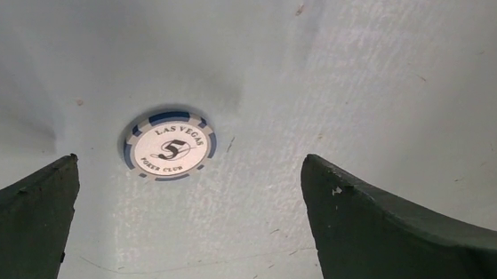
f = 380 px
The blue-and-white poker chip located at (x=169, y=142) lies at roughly 163 mm from the camera.
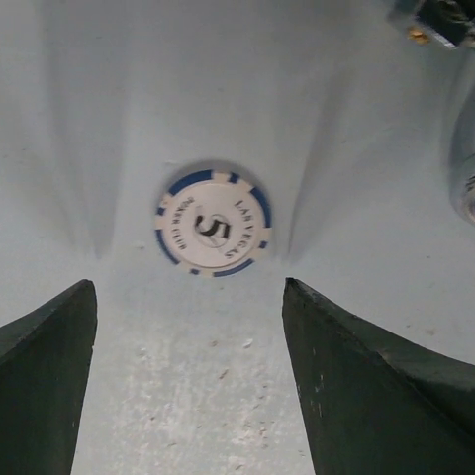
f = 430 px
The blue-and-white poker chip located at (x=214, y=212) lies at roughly 146 mm from the camera.
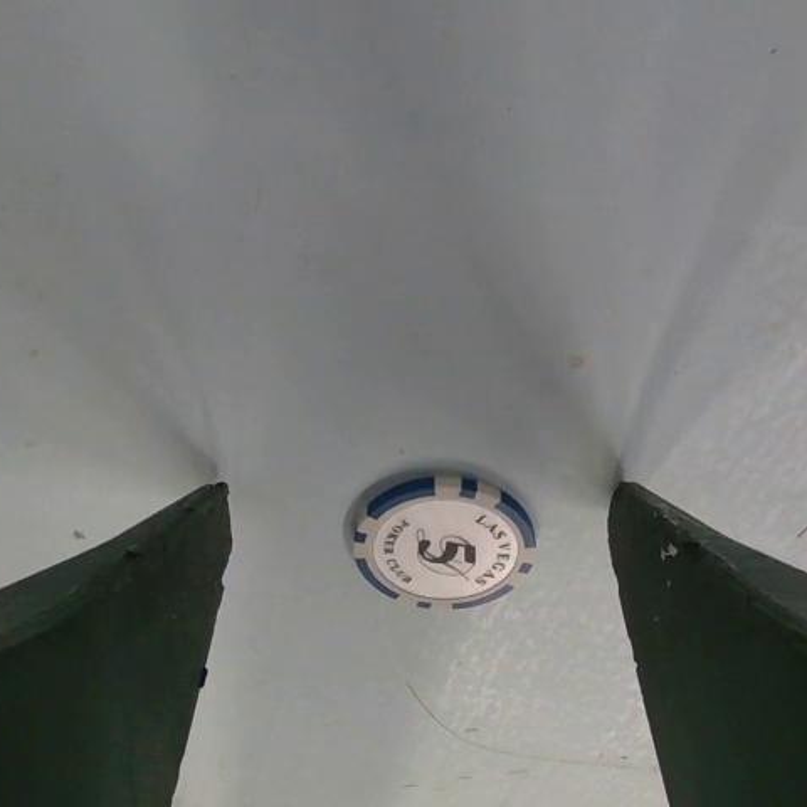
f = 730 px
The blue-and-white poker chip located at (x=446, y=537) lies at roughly 156 mm from the camera.
